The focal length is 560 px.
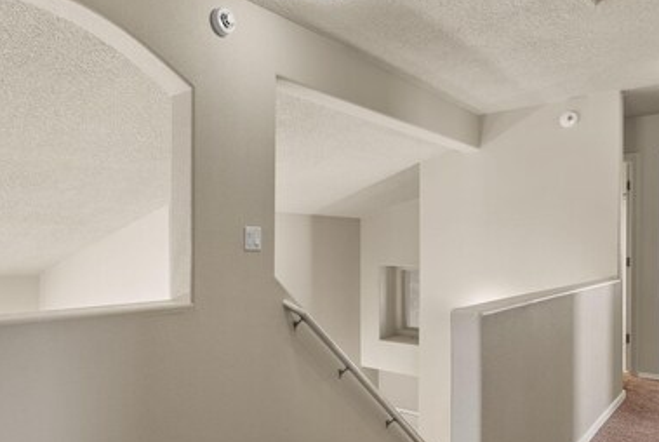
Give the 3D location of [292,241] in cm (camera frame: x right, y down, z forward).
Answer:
(-40, 22, 595)

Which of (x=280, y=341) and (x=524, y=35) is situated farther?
(x=524, y=35)

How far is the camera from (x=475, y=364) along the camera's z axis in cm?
203

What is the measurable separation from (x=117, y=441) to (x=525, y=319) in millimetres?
1718

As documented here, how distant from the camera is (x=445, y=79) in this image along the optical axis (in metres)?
4.06

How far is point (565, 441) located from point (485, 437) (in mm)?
1274

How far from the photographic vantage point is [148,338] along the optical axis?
81.7 inches

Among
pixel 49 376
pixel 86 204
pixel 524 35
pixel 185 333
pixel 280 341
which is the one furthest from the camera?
pixel 86 204

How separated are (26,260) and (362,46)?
133 inches

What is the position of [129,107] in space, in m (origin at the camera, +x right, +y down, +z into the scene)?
(-1.10, -0.62, 2.99)

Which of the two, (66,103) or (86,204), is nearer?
(66,103)

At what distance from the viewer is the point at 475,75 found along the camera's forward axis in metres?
4.02

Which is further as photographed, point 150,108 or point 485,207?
point 485,207

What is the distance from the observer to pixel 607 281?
164 inches

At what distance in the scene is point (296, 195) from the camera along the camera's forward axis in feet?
17.7

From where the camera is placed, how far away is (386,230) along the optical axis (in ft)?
22.5

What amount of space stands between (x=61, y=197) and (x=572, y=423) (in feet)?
11.3

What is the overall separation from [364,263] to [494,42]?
3906 mm

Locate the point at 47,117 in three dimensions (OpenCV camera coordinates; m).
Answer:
(-1.47, -0.54, 2.79)

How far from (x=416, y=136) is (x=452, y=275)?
4.78ft

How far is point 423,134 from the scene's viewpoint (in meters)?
4.33

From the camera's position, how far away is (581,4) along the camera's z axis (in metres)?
2.99

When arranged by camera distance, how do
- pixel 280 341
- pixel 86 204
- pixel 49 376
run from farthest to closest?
1. pixel 86 204
2. pixel 280 341
3. pixel 49 376
